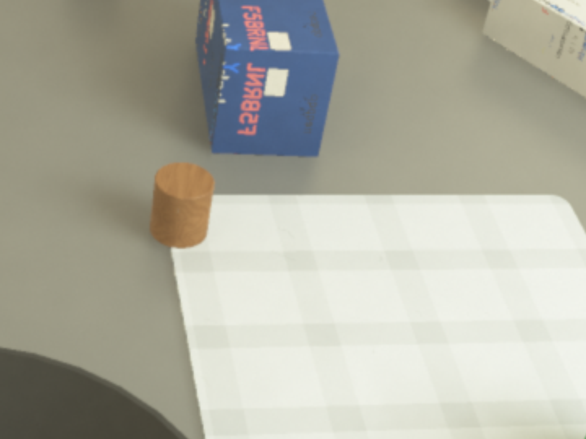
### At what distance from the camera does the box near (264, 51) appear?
728 millimetres.

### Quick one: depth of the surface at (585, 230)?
765 millimetres.

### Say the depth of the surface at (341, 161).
781 millimetres.

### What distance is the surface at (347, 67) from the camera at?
865 millimetres.

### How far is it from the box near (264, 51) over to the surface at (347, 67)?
147 millimetres.

